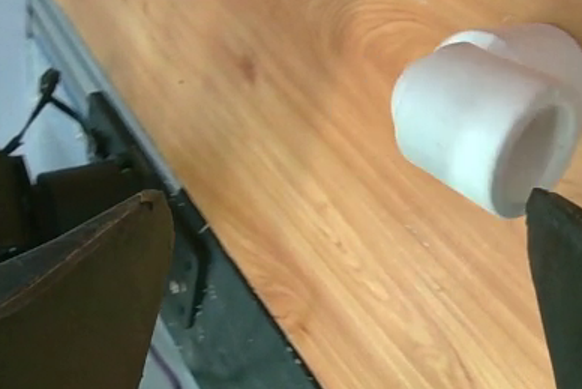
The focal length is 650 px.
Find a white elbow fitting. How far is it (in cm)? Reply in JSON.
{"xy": [491, 116], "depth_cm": 14.2}
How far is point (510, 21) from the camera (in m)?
0.194
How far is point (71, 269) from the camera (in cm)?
9.8
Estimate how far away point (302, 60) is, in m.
0.284
